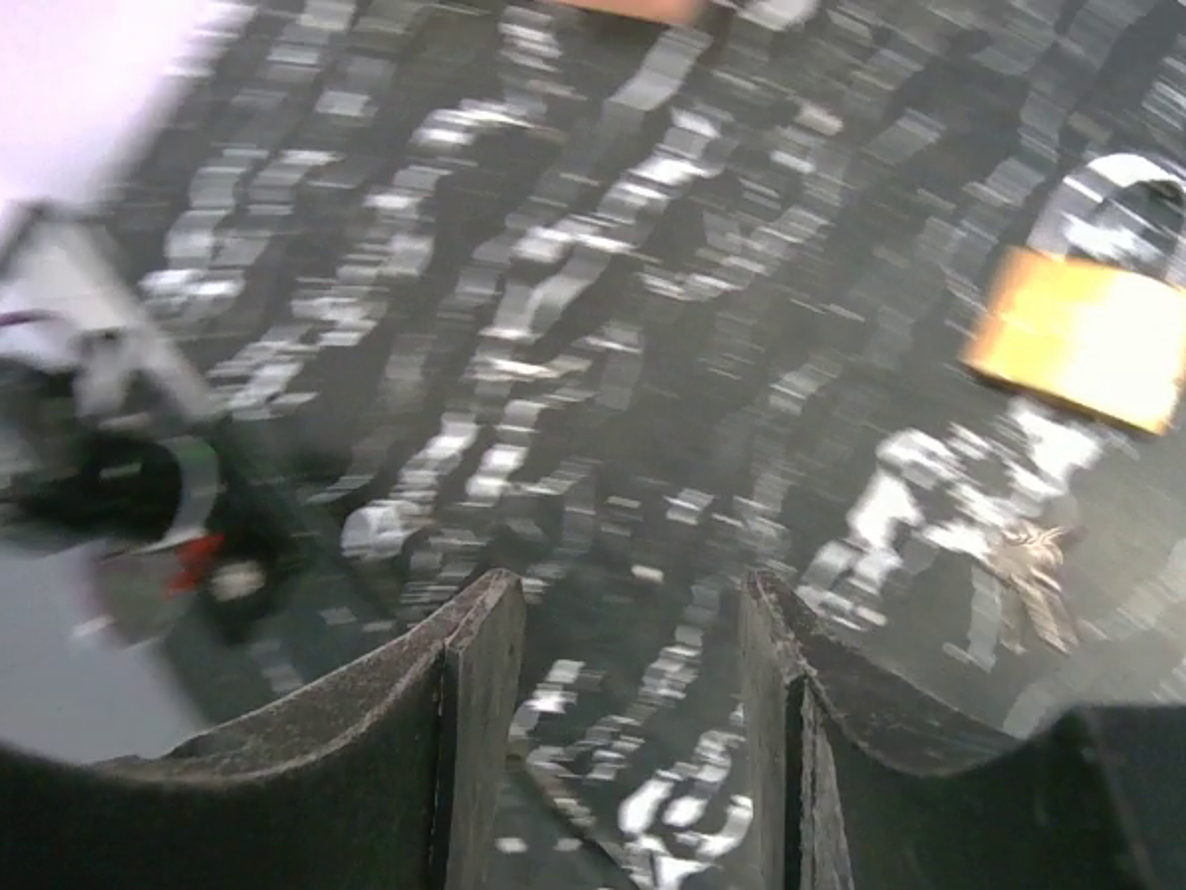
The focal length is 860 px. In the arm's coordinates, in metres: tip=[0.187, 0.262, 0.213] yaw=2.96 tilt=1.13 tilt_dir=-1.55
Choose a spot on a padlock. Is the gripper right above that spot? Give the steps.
Padlock: pixel (1093, 328)
Spot straight below the gripper: (855, 636)
Offset right in the image ≈ 0.094 m
Offset up in the image ≈ 0.106 m
Image right, in the arm's axes = (cos(yaw), sin(yaw)) = (cos(2.96), sin(2.96)) = (-0.984, 0.181)
Image up, in the arm's axes = (-sin(yaw), cos(yaw)) = (-0.181, -0.984)
Move = offset right × image right + offset up × image up = 0.094 × (-0.984, 0.181) + 0.106 × (-0.181, -0.984) = (-0.112, -0.087) m
Goal = tip + move = (0.187, 0.262) + (-0.112, -0.087) = (0.075, 0.175) m
Distance to move = √((-0.112)² + (-0.087)²) = 0.142 m
Lined up (within 0.02 m)? 0.142 ≥ 0.02, so no
